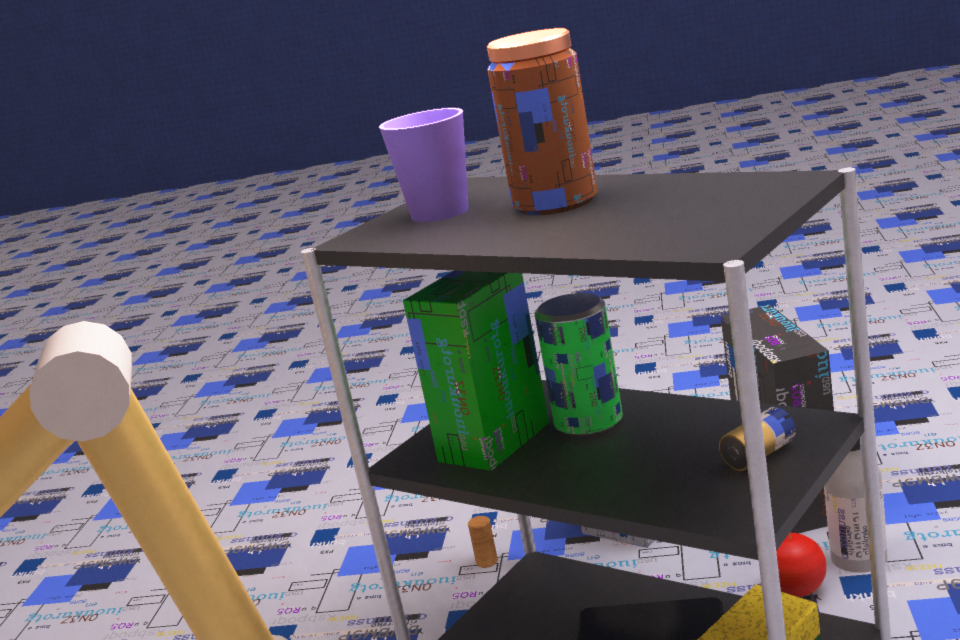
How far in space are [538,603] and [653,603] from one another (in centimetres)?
12.7

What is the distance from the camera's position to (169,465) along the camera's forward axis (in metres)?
0.935

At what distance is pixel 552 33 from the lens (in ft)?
3.146

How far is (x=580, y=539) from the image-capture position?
1366 mm

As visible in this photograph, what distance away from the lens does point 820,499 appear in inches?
50.49

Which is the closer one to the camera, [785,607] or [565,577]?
[785,607]

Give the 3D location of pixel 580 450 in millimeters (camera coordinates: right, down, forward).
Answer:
(92, 119, 1059)

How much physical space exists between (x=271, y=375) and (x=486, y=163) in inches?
59.18

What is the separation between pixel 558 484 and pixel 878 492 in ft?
0.962

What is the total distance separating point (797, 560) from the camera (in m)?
1.156

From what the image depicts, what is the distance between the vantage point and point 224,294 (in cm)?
262.2

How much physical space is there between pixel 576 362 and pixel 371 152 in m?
2.879

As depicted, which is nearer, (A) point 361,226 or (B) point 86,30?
(A) point 361,226

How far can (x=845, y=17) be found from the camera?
3.509m

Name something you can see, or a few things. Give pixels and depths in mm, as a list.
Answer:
- cup (429, 162): 1014 mm
- box (477, 366): 1026 mm

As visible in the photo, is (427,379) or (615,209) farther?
(427,379)

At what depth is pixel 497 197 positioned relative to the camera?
1.079 meters

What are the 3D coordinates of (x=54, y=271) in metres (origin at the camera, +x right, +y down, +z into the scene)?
(-1.153, -0.131, 3.139)
